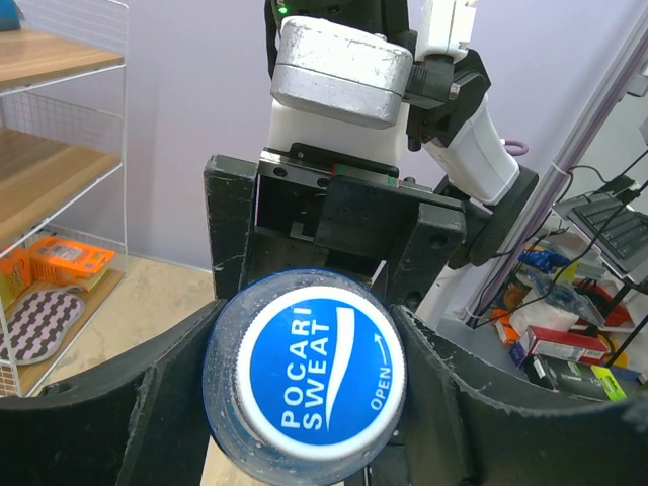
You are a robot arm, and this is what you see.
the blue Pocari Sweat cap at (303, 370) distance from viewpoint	9.6 centimeters
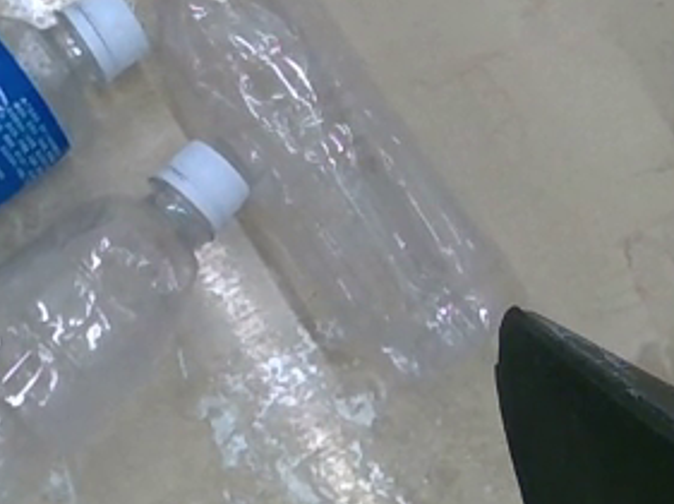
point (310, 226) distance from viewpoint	33.4 centimeters
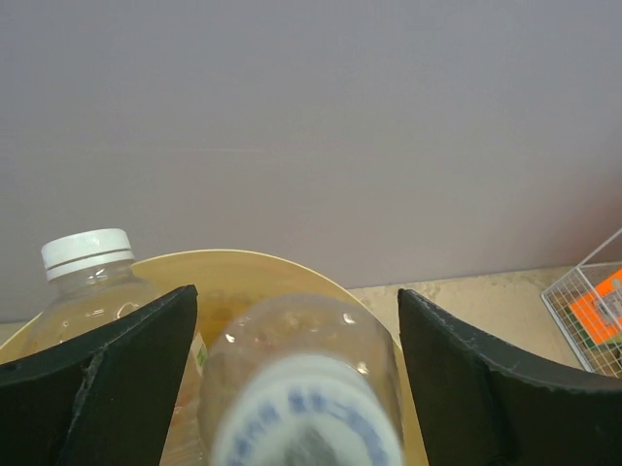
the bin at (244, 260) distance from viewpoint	25.3 centimeters
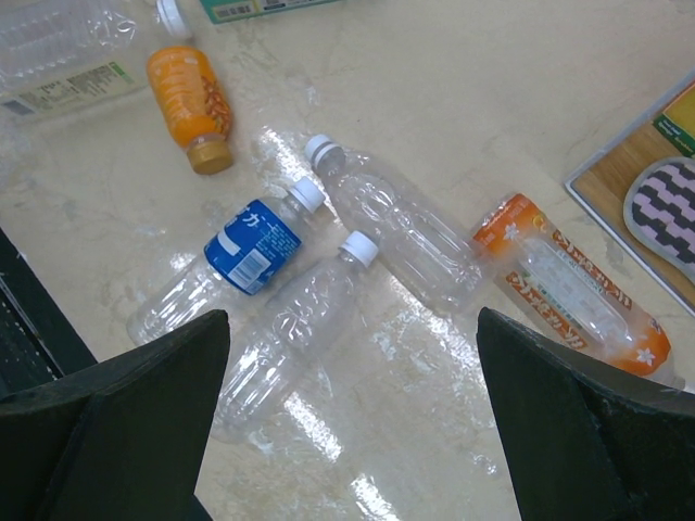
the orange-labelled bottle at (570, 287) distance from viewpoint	33.8 centimeters
